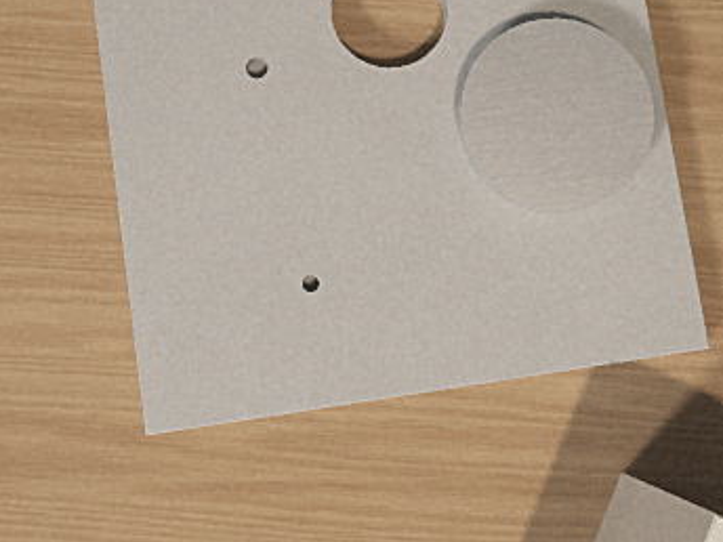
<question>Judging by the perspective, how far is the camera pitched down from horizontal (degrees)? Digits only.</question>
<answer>86</answer>
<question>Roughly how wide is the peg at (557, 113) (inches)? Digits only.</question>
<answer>2</answer>
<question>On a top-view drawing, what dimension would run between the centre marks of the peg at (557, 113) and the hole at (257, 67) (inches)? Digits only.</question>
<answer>3</answer>
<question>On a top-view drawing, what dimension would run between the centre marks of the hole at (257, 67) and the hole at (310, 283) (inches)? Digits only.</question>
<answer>2</answer>
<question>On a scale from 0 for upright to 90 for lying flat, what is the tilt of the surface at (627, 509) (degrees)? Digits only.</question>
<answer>0</answer>
